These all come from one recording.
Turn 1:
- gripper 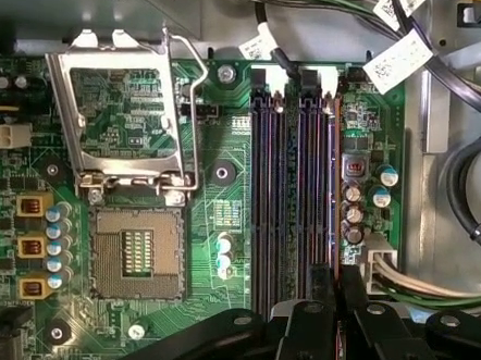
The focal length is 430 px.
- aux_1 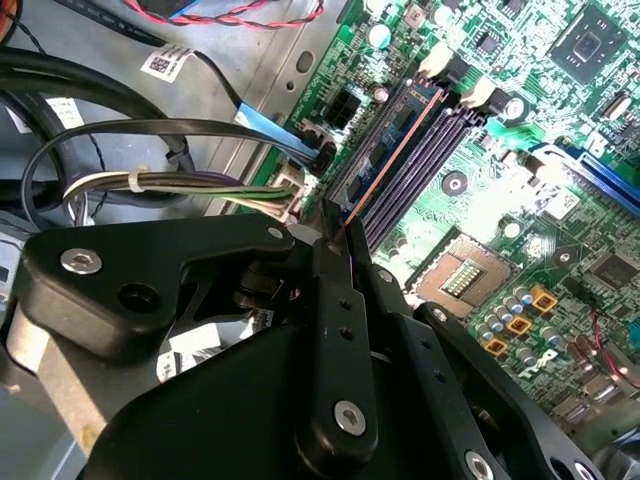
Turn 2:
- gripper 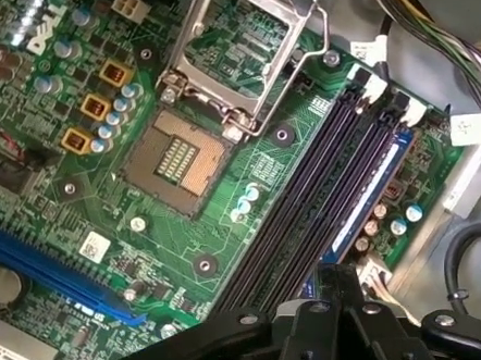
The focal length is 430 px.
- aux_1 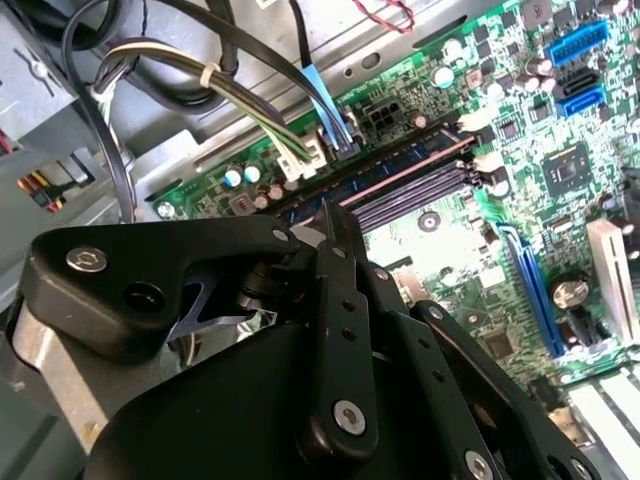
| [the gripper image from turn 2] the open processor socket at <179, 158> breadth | 4.1cm |
